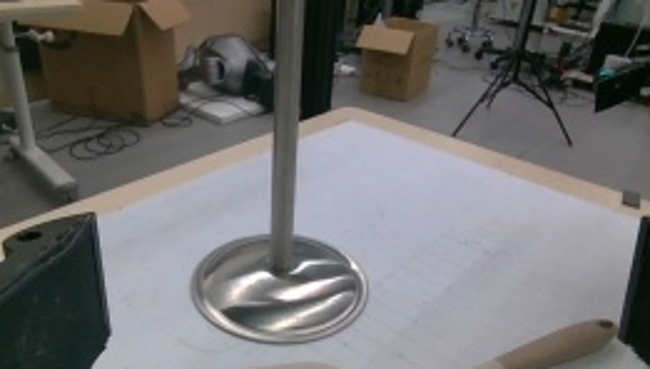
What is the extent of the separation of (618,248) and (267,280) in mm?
371

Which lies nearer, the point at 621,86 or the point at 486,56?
the point at 621,86

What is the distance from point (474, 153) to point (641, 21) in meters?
3.21

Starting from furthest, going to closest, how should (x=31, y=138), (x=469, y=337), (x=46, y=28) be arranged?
(x=46, y=28), (x=31, y=138), (x=469, y=337)

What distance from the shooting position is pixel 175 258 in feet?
1.58

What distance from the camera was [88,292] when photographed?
0.09m

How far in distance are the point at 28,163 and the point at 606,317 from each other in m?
1.93

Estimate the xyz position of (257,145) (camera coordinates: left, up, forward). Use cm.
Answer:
(9.0, 5.1, 72.3)

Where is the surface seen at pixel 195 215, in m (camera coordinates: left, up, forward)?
(0.133, -0.032, 0.550)

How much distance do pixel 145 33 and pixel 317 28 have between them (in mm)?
759

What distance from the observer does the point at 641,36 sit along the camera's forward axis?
3.33 meters

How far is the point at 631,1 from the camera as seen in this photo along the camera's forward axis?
11.131ft

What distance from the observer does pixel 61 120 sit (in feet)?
7.66

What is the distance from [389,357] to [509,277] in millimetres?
166

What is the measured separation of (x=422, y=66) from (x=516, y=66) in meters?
0.60

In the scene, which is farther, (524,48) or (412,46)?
(524,48)

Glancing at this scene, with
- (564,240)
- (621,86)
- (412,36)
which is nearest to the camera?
(621,86)

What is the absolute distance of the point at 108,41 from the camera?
221.3 cm

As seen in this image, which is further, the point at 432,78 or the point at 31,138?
the point at 432,78

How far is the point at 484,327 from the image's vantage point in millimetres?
433

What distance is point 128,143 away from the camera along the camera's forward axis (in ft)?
7.17

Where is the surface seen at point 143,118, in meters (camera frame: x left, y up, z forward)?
(0.798, 0.288, 2.361)

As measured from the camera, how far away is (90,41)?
223.0cm
